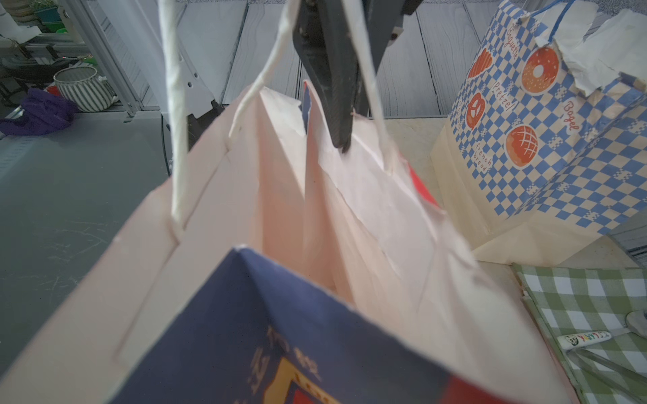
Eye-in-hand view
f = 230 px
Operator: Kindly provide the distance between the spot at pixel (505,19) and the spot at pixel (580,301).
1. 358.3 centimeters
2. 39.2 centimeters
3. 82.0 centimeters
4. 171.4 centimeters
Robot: 2. 39.2 centimeters
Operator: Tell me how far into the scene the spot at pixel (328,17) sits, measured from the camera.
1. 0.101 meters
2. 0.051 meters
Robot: 1. 0.101 meters
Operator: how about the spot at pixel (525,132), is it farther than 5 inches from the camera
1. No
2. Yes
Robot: 2. Yes
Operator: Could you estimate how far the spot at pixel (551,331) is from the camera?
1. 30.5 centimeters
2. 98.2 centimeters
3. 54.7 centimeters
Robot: 1. 30.5 centimeters
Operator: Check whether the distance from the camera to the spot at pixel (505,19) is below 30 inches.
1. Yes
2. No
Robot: 1. Yes
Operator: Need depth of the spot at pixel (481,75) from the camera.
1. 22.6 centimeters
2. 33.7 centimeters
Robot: 2. 33.7 centimeters
